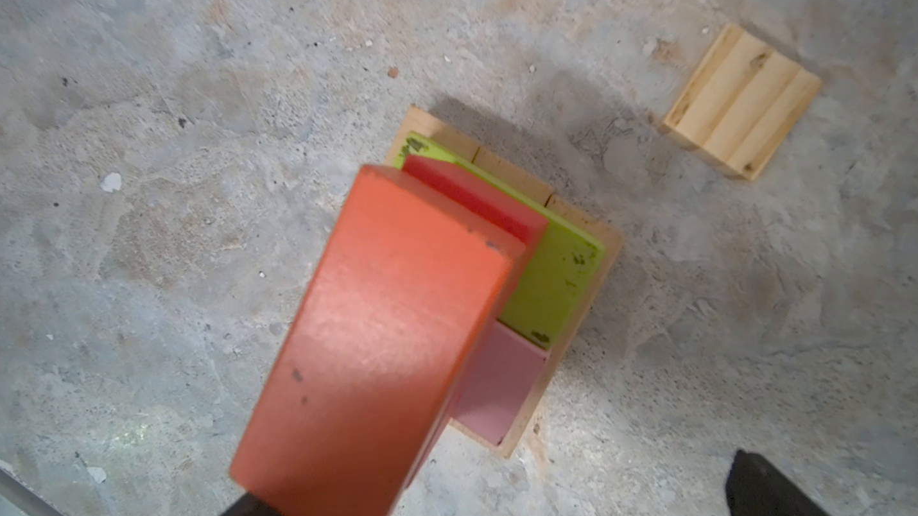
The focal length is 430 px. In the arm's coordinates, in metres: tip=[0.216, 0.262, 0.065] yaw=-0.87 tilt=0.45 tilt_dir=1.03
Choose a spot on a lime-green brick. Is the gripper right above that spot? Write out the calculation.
Lime-green brick: pixel (557, 275)
Going straight down, the gripper lands at: (532, 415)
Gap right in the image ~ 0.008 m
Gap up in the image ~ 0.039 m
Image right, in the arm's axes = (cos(yaw), sin(yaw)) = (cos(-0.87), sin(-0.87)) = (0.645, -0.764)
Image up, in the arm's axes = (-sin(yaw), cos(yaw)) = (0.764, 0.645)
Move = gap right * image right + gap up * image up = 0.008 * (0.645, -0.764) + 0.039 * (0.764, 0.645) = (0.035, 0.019) m
Target = tip + move = (0.216, 0.262) + (0.035, 0.019) = (0.251, 0.281) m
Length of the move = sqrt(0.035**2 + 0.019**2) = 0.040 m
Lined up (within 0.02 m)? 0.040 >= 0.02, so no
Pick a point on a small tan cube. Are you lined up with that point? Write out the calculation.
Small tan cube: pixel (750, 91)
Going straight down, the gripper lands at: (532, 415)
Gap right in the image ~ 0.060 m
Gap up in the image ~ 0.085 m
Image right, in the arm's axes = (cos(yaw), sin(yaw)) = (cos(-0.87), sin(-0.87)) = (0.645, -0.764)
Image up, in the arm's axes = (-sin(yaw), cos(yaw)) = (0.764, 0.645)
Move = gap right * image right + gap up * image up = 0.060 * (0.645, -0.764) + 0.085 * (0.764, 0.645) = (0.104, 0.009) m
Target = tip + move = (0.216, 0.262) + (0.104, 0.009) = (0.320, 0.271) m
Length of the move = sqrt(0.104**2 + 0.009**2) = 0.104 m
Lined up (within 0.02 m)? 0.104 >= 0.02, so no
